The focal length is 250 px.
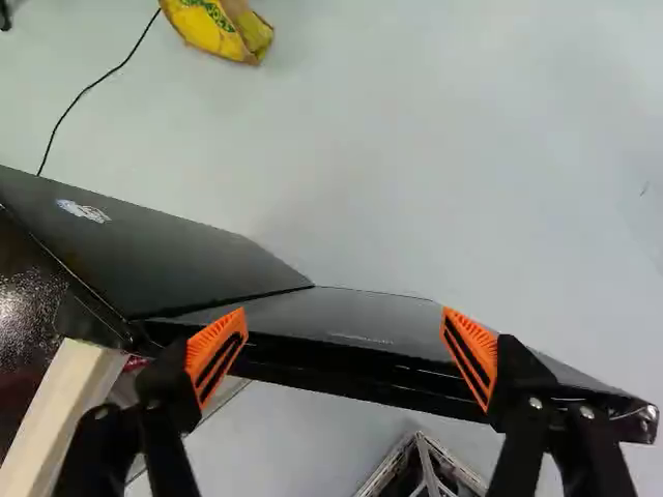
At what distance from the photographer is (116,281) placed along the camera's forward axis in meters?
0.287

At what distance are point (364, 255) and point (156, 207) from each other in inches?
40.41

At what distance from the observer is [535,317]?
92.2 cm

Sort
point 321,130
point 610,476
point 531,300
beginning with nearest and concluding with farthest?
point 610,476, point 531,300, point 321,130

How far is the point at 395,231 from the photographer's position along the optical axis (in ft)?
3.325

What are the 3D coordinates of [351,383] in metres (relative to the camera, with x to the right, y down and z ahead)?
(0.009, 0.109, 0.220)

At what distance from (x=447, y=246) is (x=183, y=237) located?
886 millimetres

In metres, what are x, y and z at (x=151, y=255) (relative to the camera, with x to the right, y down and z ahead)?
(-0.308, -0.008, 0.398)

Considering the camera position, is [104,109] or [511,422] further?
[104,109]

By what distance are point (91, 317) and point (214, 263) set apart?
30.0 cm

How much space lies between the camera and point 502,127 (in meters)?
0.986

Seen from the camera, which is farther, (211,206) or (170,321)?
(211,206)

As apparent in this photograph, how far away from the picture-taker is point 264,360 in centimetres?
23.3

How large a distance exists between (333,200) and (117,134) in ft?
3.947

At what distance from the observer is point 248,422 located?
104.9 cm

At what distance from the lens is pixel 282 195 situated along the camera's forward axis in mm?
1096

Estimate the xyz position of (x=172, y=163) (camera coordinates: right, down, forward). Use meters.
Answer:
(-0.821, -0.472, 1.188)

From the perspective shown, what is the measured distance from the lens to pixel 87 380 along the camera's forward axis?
250mm

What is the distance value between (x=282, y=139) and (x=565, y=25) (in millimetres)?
1288

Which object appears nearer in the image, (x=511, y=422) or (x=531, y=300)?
(x=511, y=422)

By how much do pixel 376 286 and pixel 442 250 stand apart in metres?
0.300

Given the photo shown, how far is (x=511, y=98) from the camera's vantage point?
988 millimetres

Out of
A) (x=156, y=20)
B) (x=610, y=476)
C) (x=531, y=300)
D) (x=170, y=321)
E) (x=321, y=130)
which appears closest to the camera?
(x=610, y=476)
